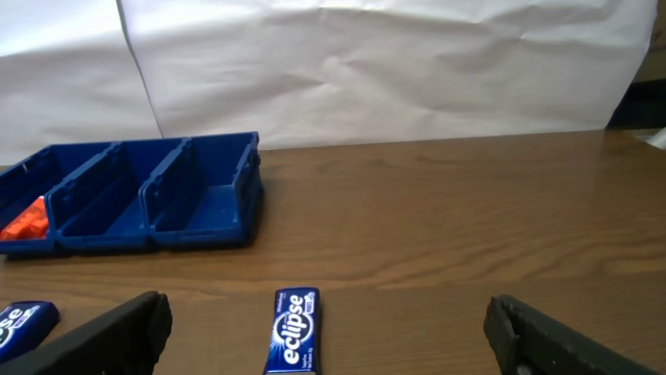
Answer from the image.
Measured from the camera, pixel column 316, row 108 is 562 millimetres away.
The 3D distance between pixel column 535, row 271 and pixel column 506, row 345 comes to 284 millimetres.
The range from the camera to pixel column 506, row 345 is 90 millimetres.
